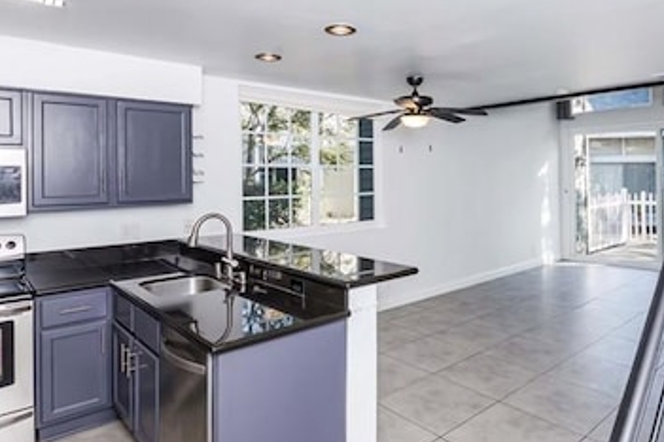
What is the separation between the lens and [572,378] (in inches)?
140

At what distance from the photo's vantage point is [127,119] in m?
3.51

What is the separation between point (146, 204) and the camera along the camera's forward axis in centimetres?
369

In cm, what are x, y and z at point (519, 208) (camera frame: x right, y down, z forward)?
(285, -20, 705)

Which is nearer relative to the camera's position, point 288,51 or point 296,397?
point 296,397

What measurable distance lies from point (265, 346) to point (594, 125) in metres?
7.18

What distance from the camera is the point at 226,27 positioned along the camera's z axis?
108 inches

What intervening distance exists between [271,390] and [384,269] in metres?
0.77

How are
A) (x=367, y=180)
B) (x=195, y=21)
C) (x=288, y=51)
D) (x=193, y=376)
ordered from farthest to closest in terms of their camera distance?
(x=367, y=180) → (x=288, y=51) → (x=195, y=21) → (x=193, y=376)

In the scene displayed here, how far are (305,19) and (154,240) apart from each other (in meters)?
2.17

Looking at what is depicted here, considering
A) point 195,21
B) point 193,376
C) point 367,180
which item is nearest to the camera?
point 193,376

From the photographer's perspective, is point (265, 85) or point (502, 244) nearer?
point (265, 85)

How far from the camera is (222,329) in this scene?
2081 mm

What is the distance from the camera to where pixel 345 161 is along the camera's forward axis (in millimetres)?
5169

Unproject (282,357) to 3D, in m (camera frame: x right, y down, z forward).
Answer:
(-0.19, 0.56, 2.11)

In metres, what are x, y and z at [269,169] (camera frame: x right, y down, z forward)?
(-0.57, -0.51, 4.61)

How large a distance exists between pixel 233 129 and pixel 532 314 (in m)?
3.62

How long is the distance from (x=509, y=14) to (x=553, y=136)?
5.92m

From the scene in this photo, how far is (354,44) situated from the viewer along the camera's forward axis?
10.00ft

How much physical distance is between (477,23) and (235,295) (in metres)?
2.01

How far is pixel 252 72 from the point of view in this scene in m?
3.94

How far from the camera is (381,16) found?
2499 millimetres

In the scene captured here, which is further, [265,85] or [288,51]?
[265,85]
